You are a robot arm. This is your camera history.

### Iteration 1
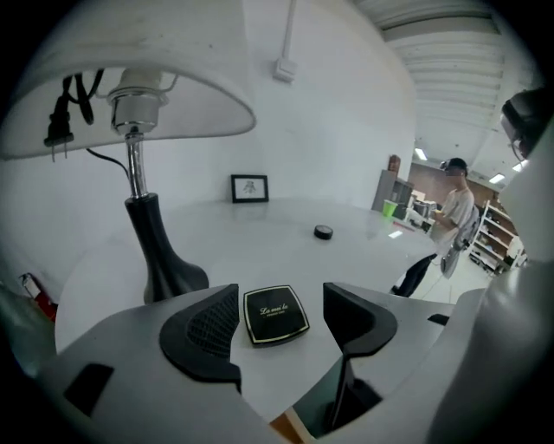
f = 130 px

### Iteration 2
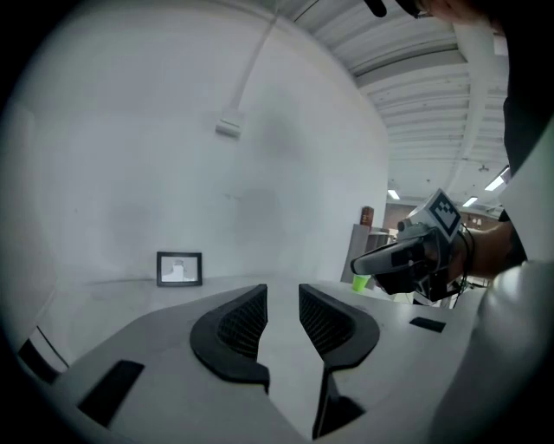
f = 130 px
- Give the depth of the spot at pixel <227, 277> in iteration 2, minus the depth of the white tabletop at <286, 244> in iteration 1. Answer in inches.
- 7.1 inches.
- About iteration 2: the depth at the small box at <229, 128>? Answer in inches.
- 14.8 inches.
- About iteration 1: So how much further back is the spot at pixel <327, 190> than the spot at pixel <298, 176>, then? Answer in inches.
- 4.6 inches.
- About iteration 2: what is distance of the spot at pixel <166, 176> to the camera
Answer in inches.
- 12.8 inches.
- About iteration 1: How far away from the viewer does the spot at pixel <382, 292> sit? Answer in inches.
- 7.0 inches.
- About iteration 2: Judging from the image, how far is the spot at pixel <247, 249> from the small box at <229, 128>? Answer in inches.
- 18.2 inches.
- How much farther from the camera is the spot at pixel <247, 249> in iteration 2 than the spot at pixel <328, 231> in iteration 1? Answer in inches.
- 7.4 inches.
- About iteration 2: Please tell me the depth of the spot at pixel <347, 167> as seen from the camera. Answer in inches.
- 32.9 inches.
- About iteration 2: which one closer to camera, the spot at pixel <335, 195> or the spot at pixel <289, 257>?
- The spot at pixel <289, 257>.
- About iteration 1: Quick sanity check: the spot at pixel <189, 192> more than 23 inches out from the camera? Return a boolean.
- False
